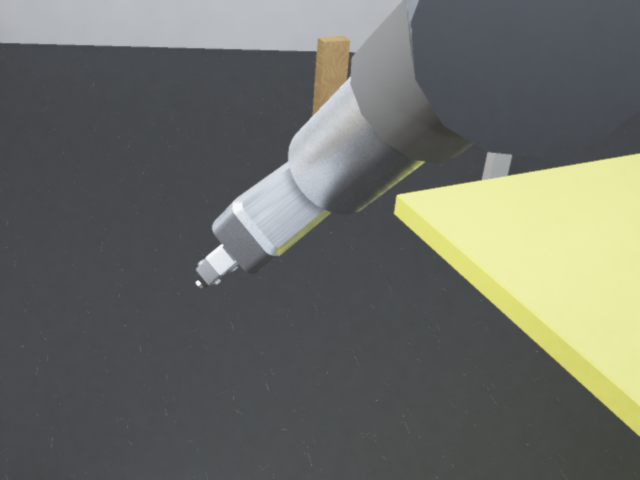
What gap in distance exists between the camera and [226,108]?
2.748m

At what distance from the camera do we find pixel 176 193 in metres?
2.123

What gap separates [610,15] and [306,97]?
2743mm

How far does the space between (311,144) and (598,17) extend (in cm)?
15.7

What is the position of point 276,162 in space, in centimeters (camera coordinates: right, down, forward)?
(-14.6, -26.0, 235.9)

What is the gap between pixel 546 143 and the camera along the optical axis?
251mm

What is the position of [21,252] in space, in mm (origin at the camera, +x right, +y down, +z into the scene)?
(-762, 32, 1795)

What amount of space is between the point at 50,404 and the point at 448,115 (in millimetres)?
1295

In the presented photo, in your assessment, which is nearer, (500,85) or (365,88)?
(500,85)

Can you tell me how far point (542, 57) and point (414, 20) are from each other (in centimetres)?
4.5

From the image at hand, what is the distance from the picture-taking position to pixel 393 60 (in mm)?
286

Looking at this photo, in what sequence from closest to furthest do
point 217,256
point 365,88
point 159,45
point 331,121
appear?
1. point 365,88
2. point 331,121
3. point 217,256
4. point 159,45

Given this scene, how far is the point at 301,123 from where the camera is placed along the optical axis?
2670 mm

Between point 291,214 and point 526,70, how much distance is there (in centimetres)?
15.6

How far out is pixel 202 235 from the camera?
1.927 meters

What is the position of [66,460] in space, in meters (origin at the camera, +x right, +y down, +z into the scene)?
(-0.449, 0.390, 1.245)

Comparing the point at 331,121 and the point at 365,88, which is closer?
the point at 365,88

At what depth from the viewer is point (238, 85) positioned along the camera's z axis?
2.984 meters

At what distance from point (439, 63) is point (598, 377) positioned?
484 millimetres

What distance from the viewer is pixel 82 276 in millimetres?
1724

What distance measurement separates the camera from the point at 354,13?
3.423 m

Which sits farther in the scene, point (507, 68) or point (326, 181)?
point (326, 181)

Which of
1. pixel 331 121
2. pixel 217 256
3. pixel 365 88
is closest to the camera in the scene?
pixel 365 88
